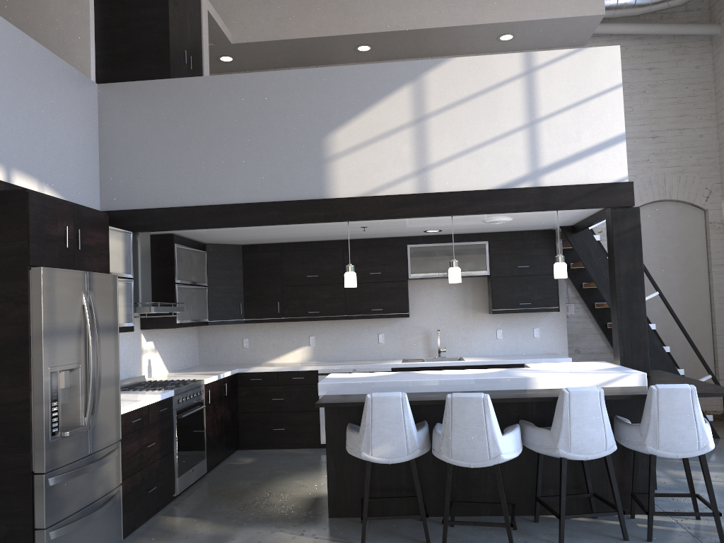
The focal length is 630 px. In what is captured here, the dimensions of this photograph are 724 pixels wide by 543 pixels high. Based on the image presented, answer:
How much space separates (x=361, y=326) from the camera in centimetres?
741

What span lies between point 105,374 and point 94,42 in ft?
10.3

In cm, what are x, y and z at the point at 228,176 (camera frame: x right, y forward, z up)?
(-111, 524, 88)

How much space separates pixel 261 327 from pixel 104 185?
2757 millimetres

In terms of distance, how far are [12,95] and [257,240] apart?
3020 mm

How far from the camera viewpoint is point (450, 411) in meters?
3.79

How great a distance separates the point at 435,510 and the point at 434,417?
25.4 inches

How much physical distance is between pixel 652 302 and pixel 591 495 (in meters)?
4.06

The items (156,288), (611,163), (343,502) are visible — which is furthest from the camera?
(156,288)

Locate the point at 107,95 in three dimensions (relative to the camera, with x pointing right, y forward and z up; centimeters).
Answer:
(-218, 537, 159)

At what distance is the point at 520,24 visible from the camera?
7.05m

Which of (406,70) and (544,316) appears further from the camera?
(544,316)

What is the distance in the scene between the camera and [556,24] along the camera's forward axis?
23.3ft

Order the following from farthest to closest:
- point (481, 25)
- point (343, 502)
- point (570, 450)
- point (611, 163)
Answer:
1. point (481, 25)
2. point (611, 163)
3. point (343, 502)
4. point (570, 450)

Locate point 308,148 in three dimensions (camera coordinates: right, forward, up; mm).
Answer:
(-442, 5186, 1101)

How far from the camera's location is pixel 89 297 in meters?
3.77

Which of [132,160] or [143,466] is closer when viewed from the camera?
[143,466]

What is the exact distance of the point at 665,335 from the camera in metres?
7.55

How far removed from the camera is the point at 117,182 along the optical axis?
210 inches

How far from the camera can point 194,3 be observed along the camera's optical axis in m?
6.07

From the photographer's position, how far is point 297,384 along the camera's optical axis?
678 centimetres

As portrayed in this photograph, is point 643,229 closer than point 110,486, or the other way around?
point 110,486

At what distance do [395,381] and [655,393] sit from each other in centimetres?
168
